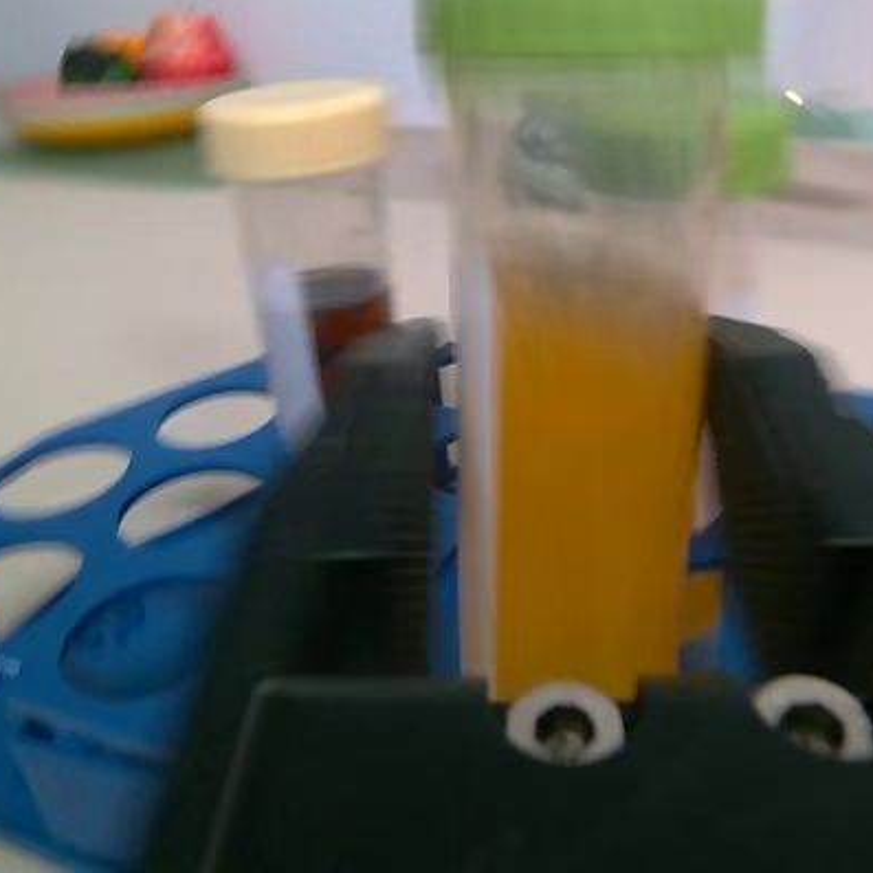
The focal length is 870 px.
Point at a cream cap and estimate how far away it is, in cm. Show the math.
Location: (293, 130)
Opposite edges: (203, 140), (387, 120)
Apparent span = sqrt((387 - 203)^2 + (140 - 120)^2) = 185 px
Physical span ≈ 3.3 cm
Distance from the camera = focal length * physical span / apparent span = 870 * 3.3 / 185 = 15.5 cm
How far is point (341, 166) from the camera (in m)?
0.151
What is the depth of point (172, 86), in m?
0.665
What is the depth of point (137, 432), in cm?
18.8
